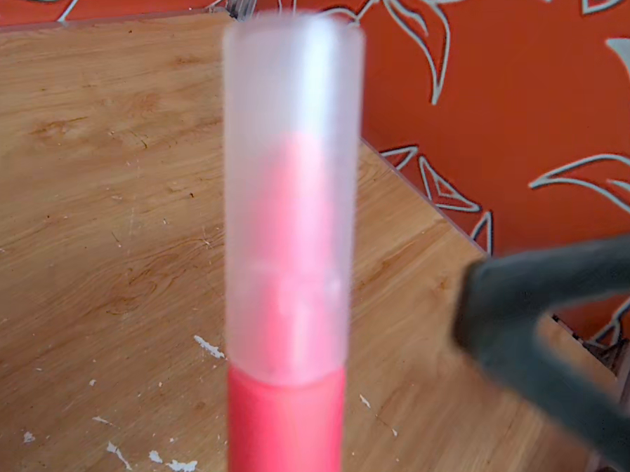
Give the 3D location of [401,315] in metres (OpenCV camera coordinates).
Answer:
(0.085, 0.077, 0.487)

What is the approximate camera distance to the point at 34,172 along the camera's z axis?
16.03 inches

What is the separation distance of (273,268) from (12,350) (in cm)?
33.5

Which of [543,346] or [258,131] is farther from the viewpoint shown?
[543,346]

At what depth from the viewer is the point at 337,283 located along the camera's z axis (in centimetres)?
5.3

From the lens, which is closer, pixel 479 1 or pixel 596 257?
pixel 596 257

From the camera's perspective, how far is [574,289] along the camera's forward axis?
8.7cm

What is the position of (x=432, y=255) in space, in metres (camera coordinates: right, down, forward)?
(0.135, 0.024, 0.574)

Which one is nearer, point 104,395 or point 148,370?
point 104,395

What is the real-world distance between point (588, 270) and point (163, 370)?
0.316m

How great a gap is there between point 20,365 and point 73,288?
0.229 feet

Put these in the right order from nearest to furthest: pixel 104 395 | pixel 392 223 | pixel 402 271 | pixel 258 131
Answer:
pixel 258 131 < pixel 104 395 < pixel 402 271 < pixel 392 223

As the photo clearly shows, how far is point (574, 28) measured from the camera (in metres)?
0.565

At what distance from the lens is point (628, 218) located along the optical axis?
0.594 metres

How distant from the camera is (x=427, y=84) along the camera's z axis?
682mm

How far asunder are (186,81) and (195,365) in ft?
1.204

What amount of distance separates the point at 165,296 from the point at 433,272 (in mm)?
309

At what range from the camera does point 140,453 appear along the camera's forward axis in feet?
0.983

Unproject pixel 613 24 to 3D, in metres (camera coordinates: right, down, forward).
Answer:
(0.308, -0.204, 0.545)

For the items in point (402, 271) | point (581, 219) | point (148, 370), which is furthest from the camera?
point (581, 219)

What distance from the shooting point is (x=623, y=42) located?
54.5 centimetres

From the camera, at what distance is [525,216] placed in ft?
2.177

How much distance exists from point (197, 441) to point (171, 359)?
0.205 feet
